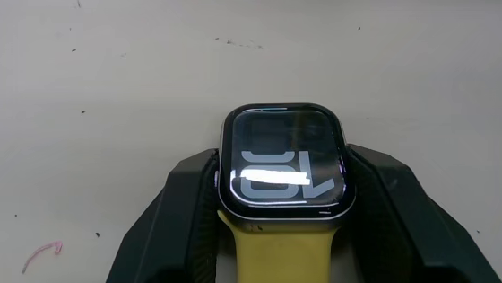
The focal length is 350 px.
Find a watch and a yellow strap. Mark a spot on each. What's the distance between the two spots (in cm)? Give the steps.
Watch: pixel (286, 190), depth ≈ 8.2 cm
Yellow strap: pixel (282, 267), depth ≈ 7.7 cm
Difference in the image plane ≈ 1.6 cm
Depth difference = 8.2 − 7.7 = 0.5 cm
Straight-line distance = √(difference in the image plane² + depth difference²) = √(1.6² + 0.5²) = 1.7 cm
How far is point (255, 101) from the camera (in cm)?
12.0
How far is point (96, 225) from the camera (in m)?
0.099
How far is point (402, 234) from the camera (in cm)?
6.1
